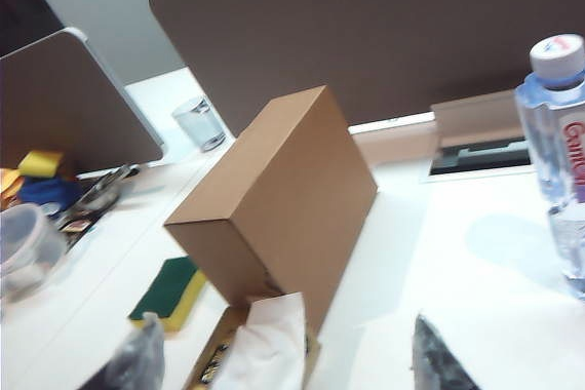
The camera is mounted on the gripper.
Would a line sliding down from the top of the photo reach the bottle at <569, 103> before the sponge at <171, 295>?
yes
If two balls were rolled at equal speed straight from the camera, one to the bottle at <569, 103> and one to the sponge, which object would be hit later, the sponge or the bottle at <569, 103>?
the sponge
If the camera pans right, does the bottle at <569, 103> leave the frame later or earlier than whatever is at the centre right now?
later
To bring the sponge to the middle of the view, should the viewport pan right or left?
left
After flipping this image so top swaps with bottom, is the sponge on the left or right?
left
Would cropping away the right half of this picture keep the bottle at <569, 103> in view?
no
